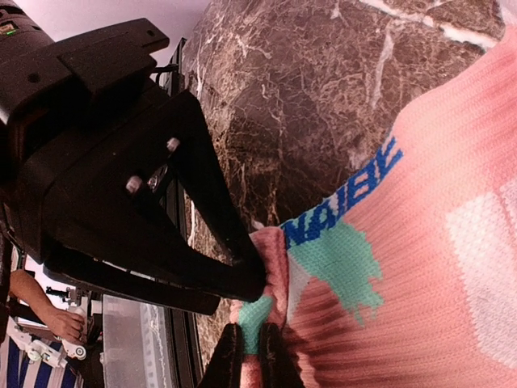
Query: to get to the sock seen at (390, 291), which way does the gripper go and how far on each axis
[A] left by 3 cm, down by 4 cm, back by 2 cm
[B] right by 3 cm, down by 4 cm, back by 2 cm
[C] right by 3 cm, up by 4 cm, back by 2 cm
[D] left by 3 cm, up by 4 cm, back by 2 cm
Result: [C]
